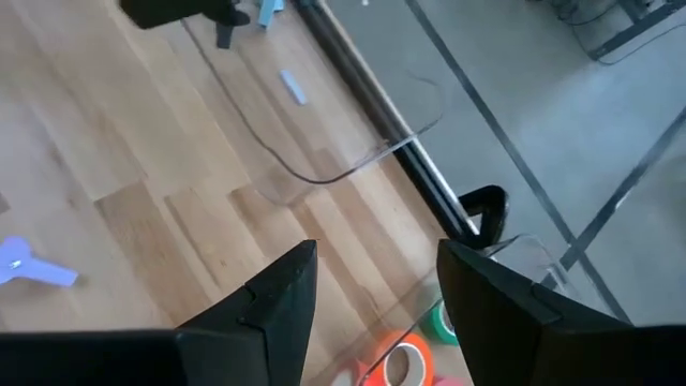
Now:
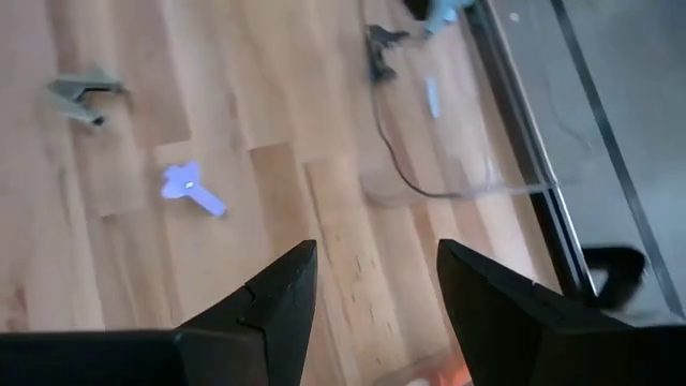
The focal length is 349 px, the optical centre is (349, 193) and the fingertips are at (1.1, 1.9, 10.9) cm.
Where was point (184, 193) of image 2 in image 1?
[14, 274]
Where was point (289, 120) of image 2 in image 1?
[133, 157]
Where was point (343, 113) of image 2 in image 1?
[196, 133]
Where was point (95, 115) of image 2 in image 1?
out of view
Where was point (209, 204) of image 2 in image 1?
[54, 277]
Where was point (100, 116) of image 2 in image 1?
out of view
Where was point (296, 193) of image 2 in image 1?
[164, 232]
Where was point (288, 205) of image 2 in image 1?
[158, 247]
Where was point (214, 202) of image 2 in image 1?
[60, 272]
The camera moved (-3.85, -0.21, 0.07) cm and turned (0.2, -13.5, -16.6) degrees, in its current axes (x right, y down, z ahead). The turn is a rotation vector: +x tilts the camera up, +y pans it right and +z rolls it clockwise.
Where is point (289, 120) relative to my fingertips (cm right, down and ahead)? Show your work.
Same point in image 1: (133, 157)
Lens distortion: small
Without the rotation = (133, 157) rotated by (-0.2, 13.5, 16.6) degrees = (249, 119)
Shift in x = 249 - 289 = -40 px
Pixels from centre = 249 - 349 = -100 px
Depth = (focal length * move right - pixels from centre * move ahead) / shift = (349 * (-3.85) - (-100) * 0.07) / (-40) = (-1343.65 - (-7)) / (-40) = -1336.65 / (-40) = 33.4 cm
Right of the camera = (x - centre x) * depth / focal length = (289 - 349) * 33.4 / 349 = -5.7 cm
Down from the camera = (y - centre y) * depth / focal length = (120 - 193) * 33.4 / 349 = -7.0 cm
From the fingertips = (right, down, depth) - fingertips = (-5.7, -7.0, 33.4) - (1.1, 1.9, 10.9) = (-6.8, -8.9, 22.5) cm
If I closed now, would that point be between the fingertips? no
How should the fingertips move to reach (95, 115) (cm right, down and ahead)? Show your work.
Same point in image 1: out of view, so can't triangulate
Estimated depth: about 26.5 cm
Right of the camera: about -19.6 cm
Down from the camera: about -6.0 cm
From the fingertips = (right, down, depth) - fingertips = (-19.6, -6.0, 26.5) - (1.1, 1.9, 10.9) = (-20.7, -7.9, 15.6) cm
If I closed now, would that point be between the fingertips? no
